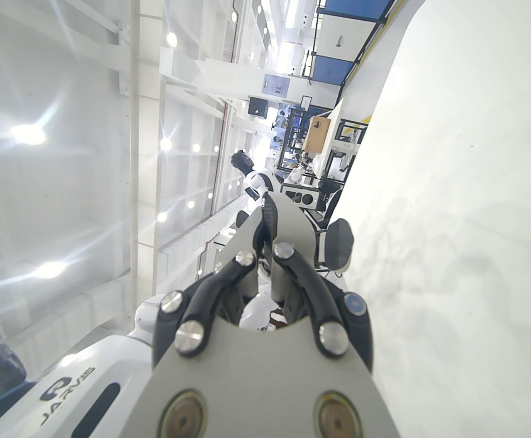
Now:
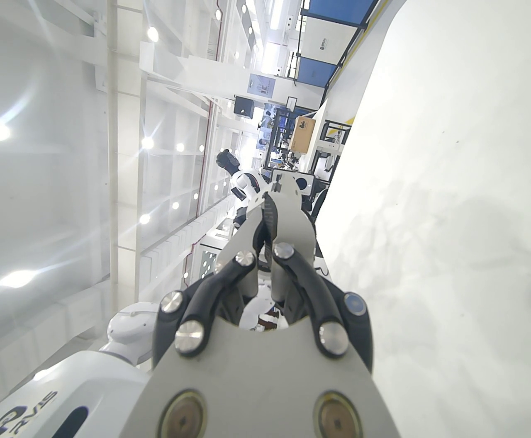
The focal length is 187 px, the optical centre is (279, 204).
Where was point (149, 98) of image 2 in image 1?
[167, 101]
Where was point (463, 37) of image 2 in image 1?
[480, 42]
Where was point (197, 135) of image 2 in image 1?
[212, 135]
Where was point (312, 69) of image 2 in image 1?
[328, 67]
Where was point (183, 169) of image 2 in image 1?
[198, 169]
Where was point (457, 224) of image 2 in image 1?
[471, 227]
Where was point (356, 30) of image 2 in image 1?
[375, 25]
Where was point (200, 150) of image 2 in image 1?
[214, 151]
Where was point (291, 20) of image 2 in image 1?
[307, 18]
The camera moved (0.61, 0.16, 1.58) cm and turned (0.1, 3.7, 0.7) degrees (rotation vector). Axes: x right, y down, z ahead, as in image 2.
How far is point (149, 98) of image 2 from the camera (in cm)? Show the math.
Same point in image 1: (167, 101)
Lens distortion: small
With the camera's turn undone = (167, 101) rotated by (-0.1, -3.7, -0.7) degrees = (149, 99)
Disparity in y = 99 - 98 = 1 px, too small to triangulate
Estimated depth ~ 333.8 cm
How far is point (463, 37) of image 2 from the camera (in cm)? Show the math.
Same point in image 1: (480, 42)
Lens distortion: small
With the camera's turn undone = (480, 42) rotated by (-0.1, -3.7, -0.7) degrees = (454, 50)
Disparity in y = 50 - 37 = 13 px
Pixels from centre = 50 - 204 = -154 px
Depth = (focal length * move down - pixels from centre * move ahead) / disparity = (187 * 0.16 - (-154) * 1.58) / 13 = (29.92 - (-243.32)) / 13 = 273.24 / 13 = 21.0 cm
